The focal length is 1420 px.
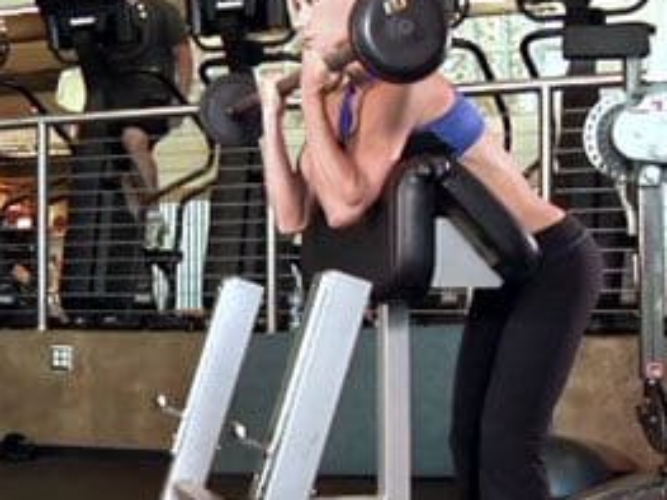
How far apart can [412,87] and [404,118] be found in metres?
0.05

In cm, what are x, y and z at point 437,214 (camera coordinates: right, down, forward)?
(16, -6, 222)

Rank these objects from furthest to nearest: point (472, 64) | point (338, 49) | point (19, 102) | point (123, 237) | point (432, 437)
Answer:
point (19, 102), point (472, 64), point (123, 237), point (432, 437), point (338, 49)

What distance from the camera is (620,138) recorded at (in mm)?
4209

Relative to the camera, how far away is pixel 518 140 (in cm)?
689

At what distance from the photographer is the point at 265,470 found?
2066mm

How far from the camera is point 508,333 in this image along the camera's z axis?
231cm

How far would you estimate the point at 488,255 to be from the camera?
2243 mm

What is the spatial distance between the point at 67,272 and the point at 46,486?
148 centimetres

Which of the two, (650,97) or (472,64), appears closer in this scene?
(650,97)

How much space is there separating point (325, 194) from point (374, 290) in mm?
168

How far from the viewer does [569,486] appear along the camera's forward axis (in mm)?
4415

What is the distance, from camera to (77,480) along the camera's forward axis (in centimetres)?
503

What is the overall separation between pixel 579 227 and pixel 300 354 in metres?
0.55

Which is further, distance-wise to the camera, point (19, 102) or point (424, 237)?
point (19, 102)

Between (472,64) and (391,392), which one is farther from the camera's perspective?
(472,64)

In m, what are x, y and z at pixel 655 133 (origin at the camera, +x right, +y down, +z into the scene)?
(0.94, -0.34, 4.20)

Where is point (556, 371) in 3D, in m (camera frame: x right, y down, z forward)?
(0.36, 0.20, 2.30)

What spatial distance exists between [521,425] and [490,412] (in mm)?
53

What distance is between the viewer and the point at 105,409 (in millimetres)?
5787

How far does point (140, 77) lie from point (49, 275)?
0.98 m

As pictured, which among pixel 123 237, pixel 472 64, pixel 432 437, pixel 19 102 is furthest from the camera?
pixel 19 102

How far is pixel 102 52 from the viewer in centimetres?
609
